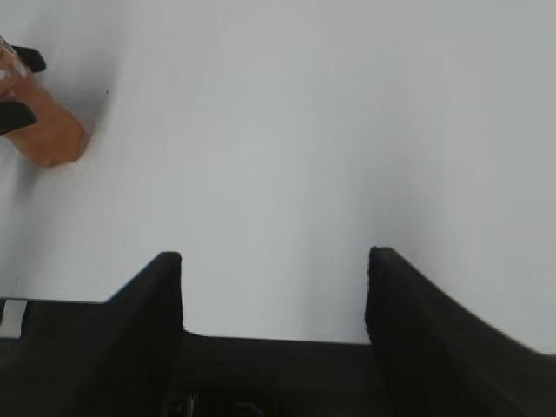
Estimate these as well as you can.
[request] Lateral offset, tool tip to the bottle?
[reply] My estimate is 20.6 centimetres to the left.
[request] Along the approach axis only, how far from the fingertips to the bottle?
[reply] That'd be 29.3 centimetres.
